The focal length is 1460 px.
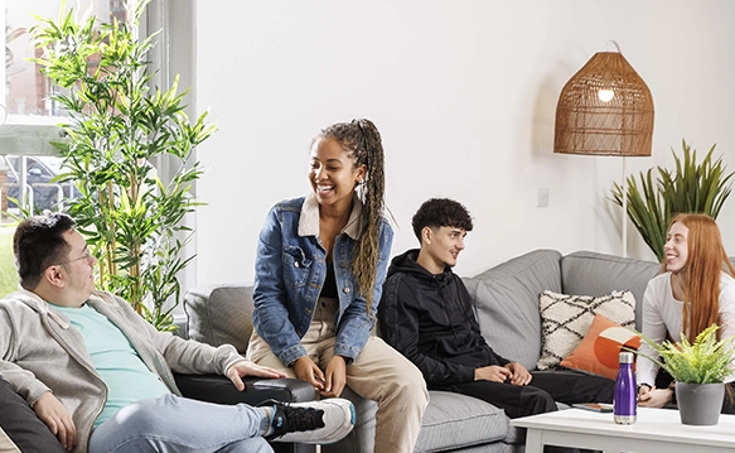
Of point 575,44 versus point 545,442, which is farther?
point 575,44

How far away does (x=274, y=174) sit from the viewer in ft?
18.7

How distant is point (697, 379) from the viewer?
174 inches

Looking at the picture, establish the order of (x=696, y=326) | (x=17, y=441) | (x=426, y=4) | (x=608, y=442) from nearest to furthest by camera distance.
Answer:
(x=17, y=441), (x=608, y=442), (x=696, y=326), (x=426, y=4)

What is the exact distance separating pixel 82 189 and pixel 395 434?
51.7 inches

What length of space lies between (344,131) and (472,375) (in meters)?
1.15

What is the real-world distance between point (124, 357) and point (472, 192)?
297cm

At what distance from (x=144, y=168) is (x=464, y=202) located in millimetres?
2129

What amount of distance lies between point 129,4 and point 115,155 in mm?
815

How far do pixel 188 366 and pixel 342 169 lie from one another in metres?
0.82

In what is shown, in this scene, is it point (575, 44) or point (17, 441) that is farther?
point (575, 44)

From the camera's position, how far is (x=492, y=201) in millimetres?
6838

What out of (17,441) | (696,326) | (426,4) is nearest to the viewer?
(17,441)

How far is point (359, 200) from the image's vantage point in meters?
4.70

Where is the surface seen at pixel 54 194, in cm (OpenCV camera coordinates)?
(-112, -11, 516)

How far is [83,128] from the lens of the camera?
4.78 m

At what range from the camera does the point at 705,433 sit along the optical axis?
428cm

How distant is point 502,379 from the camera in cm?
537

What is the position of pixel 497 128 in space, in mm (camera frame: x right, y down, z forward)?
(595, -453, 6846)

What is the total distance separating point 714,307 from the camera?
540 centimetres

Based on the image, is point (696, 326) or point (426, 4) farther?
point (426, 4)

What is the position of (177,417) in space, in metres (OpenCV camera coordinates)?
(-0.48, 0.48, 3.64)

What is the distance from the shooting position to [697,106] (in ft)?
26.6
